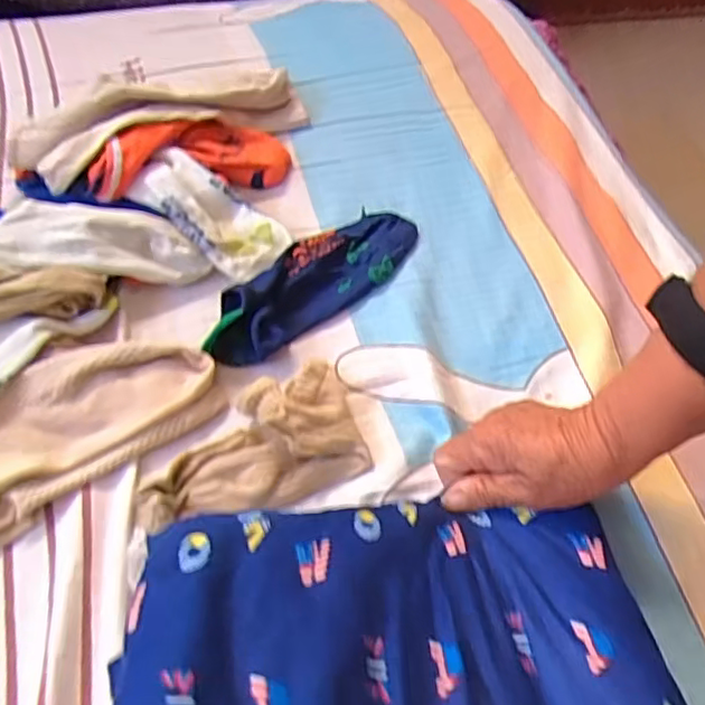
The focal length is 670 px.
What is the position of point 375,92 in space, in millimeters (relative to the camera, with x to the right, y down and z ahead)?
(22, -244, 627)

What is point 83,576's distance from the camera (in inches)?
14.39

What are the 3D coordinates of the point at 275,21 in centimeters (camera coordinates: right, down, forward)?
(-7.9, -34.2, 69.2)

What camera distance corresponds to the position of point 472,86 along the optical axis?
0.632 metres

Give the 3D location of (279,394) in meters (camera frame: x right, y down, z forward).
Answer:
(-0.044, 0.025, 0.401)

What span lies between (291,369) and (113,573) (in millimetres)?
165

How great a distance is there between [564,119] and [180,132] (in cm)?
34.5

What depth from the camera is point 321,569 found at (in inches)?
12.02

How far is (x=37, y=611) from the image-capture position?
1.150 ft

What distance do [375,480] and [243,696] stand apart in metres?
0.165

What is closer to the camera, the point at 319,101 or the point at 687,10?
the point at 319,101

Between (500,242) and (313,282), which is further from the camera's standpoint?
(500,242)

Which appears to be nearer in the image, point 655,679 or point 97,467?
point 655,679

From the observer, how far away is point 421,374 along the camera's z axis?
43.8cm

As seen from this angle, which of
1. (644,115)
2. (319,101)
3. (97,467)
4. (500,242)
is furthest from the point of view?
(644,115)

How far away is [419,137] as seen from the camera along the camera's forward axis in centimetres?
59.7

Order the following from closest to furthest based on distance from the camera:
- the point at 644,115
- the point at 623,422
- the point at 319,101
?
the point at 623,422
the point at 319,101
the point at 644,115

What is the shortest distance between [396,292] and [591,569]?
0.750ft

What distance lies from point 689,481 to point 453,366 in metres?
0.158

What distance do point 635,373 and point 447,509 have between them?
12.6 cm

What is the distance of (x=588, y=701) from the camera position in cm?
28.7

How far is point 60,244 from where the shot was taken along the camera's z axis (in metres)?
0.457

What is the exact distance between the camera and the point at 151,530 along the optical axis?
1.206 ft
